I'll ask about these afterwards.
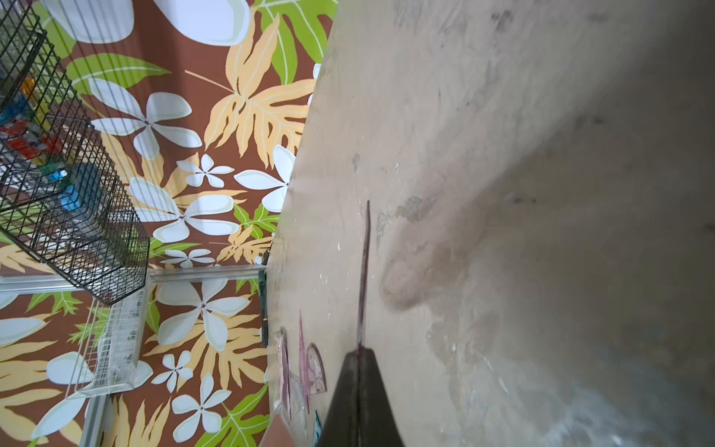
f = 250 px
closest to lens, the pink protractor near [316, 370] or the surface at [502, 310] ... the surface at [502, 310]
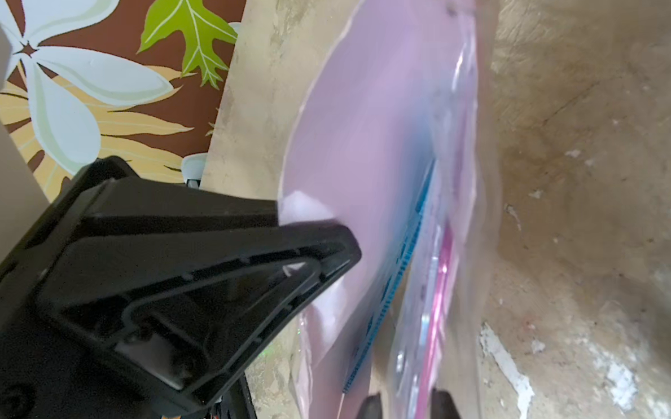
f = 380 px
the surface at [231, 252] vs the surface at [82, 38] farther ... the surface at [82, 38]
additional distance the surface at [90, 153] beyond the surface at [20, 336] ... 455 mm
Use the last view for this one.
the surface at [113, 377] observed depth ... 130 mm
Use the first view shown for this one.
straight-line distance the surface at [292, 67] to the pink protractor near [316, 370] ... 401 mm
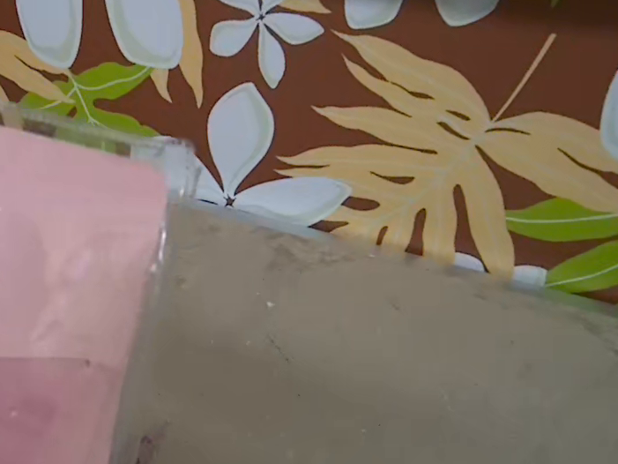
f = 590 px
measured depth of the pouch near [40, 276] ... 99 mm
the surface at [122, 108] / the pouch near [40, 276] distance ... 549 mm
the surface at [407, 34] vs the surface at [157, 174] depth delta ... 418 mm
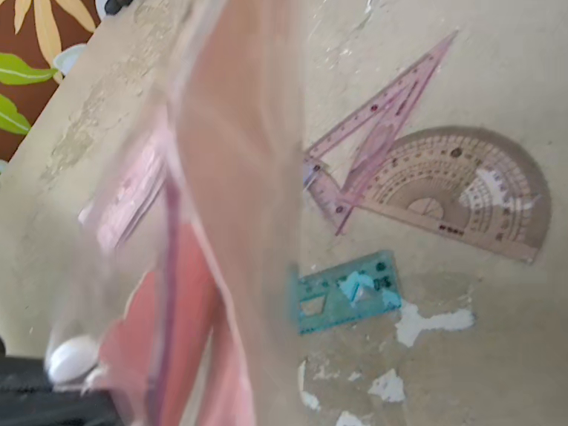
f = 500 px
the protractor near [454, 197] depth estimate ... 281 mm
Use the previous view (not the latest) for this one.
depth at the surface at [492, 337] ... 509 mm
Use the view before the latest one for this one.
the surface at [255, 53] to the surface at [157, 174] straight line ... 468 mm
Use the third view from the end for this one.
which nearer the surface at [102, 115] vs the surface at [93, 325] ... the surface at [93, 325]
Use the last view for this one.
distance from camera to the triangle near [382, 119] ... 325 mm
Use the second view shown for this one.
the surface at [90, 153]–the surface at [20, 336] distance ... 523 mm
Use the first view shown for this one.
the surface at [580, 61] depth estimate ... 82 mm
